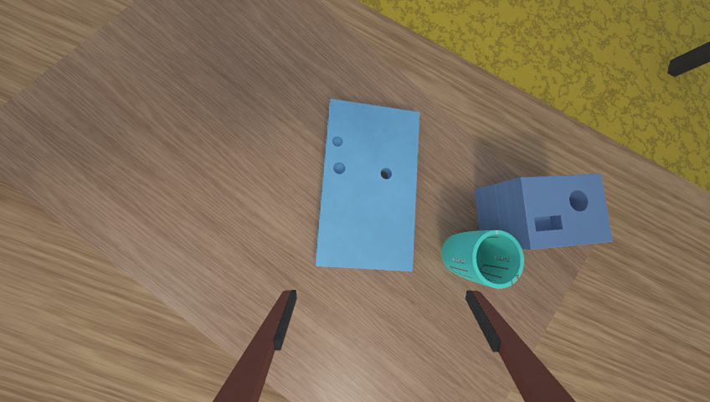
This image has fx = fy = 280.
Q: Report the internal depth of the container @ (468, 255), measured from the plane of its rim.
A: ~5.3 cm
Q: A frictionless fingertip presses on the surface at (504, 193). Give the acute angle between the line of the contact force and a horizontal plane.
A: ~0 degrees
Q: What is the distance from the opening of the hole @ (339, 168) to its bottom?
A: ~0.7 cm
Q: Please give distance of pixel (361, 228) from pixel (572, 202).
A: ~19.9 cm
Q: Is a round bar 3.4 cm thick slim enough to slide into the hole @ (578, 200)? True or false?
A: False
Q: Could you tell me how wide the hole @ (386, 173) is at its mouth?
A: ~1.2 cm
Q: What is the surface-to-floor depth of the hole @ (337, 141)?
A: ~0.5 cm
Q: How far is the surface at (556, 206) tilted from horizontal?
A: ~0 degrees
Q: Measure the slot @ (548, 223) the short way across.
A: ~1.2 cm
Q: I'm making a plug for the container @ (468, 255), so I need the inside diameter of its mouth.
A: ~4.1 cm
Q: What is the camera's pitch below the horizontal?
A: ~78 degrees
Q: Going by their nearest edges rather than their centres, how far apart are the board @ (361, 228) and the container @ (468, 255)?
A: ~3.5 cm
